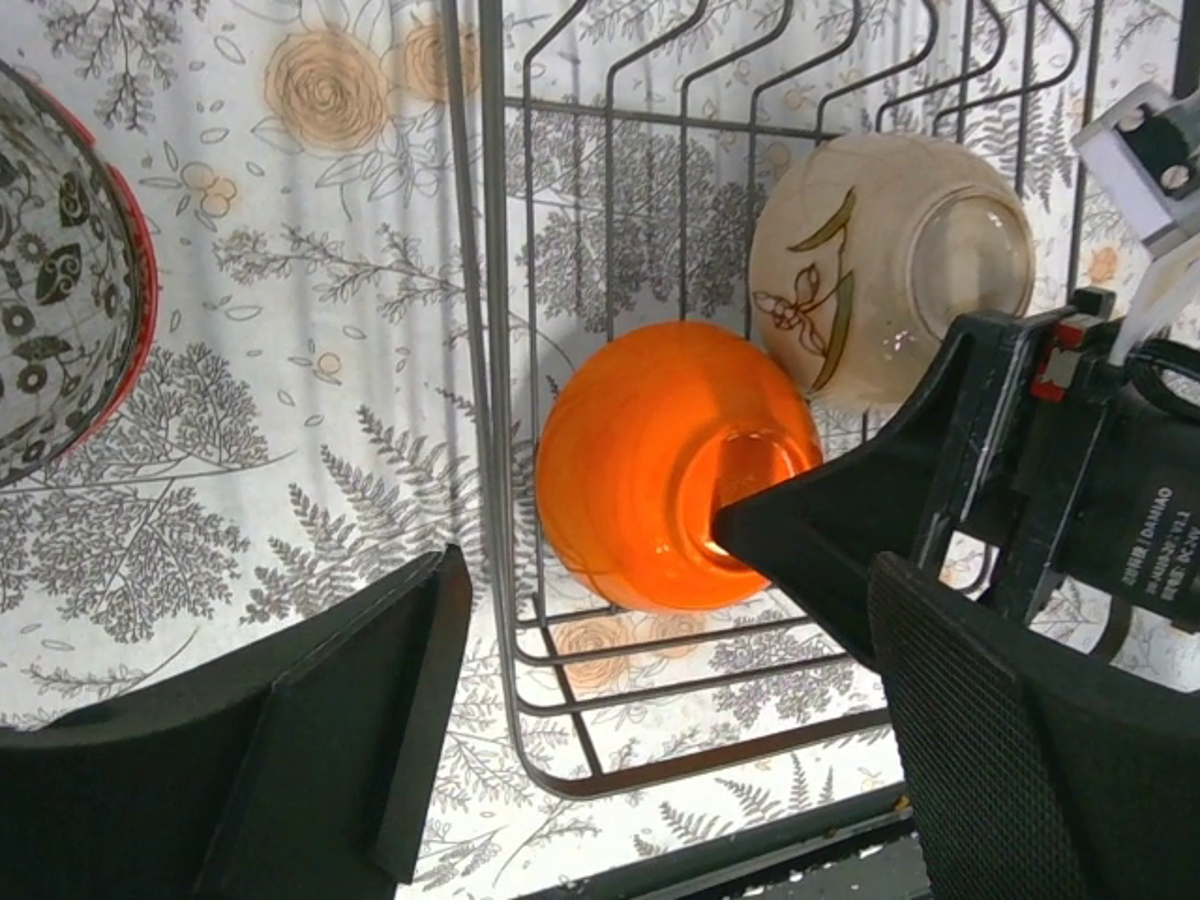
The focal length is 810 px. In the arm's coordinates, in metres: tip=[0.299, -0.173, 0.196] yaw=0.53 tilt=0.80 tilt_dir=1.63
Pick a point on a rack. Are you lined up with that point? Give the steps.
Rack: pixel (629, 167)
Spot straight below the gripper: (468, 431)
Offset right in the picture ≈ 0.067 m
Offset up in the picture ≈ 0.102 m
Picture right, in the arm's axes = (cos(yaw), sin(yaw)) = (cos(0.53), sin(0.53)) = (0.863, 0.506)
Picture up, in the arm's axes = (-sin(yaw), cos(yaw)) = (-0.506, 0.863)
Move = offset right × picture right + offset up × picture up = 0.067 × (0.863, 0.506) + 0.102 × (-0.506, 0.863) = (0.006, 0.122) m
Goal = tip + move = (0.299, -0.173) + (0.006, 0.122) = (0.305, -0.051) m
Distance to move = √(0.006² + 0.122²) = 0.122 m
Lined up (within 0.02 m)? 0.122 ≥ 0.02, so no
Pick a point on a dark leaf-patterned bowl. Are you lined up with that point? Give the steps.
Dark leaf-patterned bowl: pixel (12, 254)
Spot straight below the gripper: (468, 431)
Offset right in the picture ≈ -0.131 m
Offset up in the picture ≈ 0.062 m
Picture right, in the arm's axes = (cos(yaw), sin(yaw)) = (cos(0.53), sin(0.53)) = (0.863, 0.506)
Picture up, in the arm's axes = (-sin(yaw), cos(yaw)) = (-0.506, 0.863)
Move = offset right × picture right + offset up × picture up = -0.131 × (0.863, 0.506) + 0.062 × (-0.506, 0.863) = (-0.144, -0.013) m
Goal = tip + move = (0.299, -0.173) + (-0.144, -0.013) = (0.155, -0.186) m
Distance to move = √((-0.144)² + (-0.013)²) = 0.145 m
Lined up (within 0.02 m)? 0.145 ≥ 0.02, so no
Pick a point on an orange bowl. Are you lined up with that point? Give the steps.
Orange bowl: pixel (679, 430)
Spot straight below the gripper: (468, 431)
Offset right in the picture ≈ 0.055 m
Offset up in the picture ≈ 0.007 m
Picture right, in the arm's axes = (cos(yaw), sin(yaw)) = (cos(0.53), sin(0.53)) = (0.863, 0.506)
Picture up, in the arm's axes = (-sin(yaw), cos(yaw)) = (-0.506, 0.863)
Move = offset right × picture right + offset up × picture up = 0.055 × (0.863, 0.506) + 0.007 × (-0.506, 0.863) = (0.044, 0.034) m
Goal = tip + move = (0.299, -0.173) + (0.044, 0.034) = (0.343, -0.139) m
Distance to move = √(0.044² + 0.034²) = 0.056 m
Lined up (within 0.02 m)? 0.056 ≥ 0.02, so no
